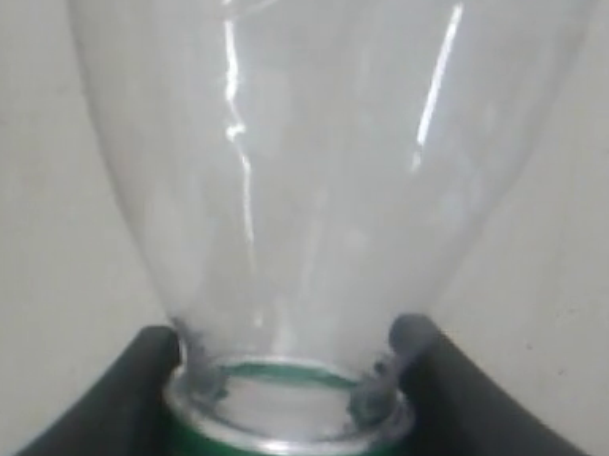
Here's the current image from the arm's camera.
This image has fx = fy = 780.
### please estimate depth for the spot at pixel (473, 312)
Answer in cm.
25.2 centimeters from the camera.

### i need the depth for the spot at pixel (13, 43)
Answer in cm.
The depth is 26.6 centimeters.

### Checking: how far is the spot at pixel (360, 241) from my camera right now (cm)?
It's about 25.8 centimeters away.

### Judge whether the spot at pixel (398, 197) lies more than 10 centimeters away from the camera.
yes

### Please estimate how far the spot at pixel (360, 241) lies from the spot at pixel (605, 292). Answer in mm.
I'd say 77 millimeters.

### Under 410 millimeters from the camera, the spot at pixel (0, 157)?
yes

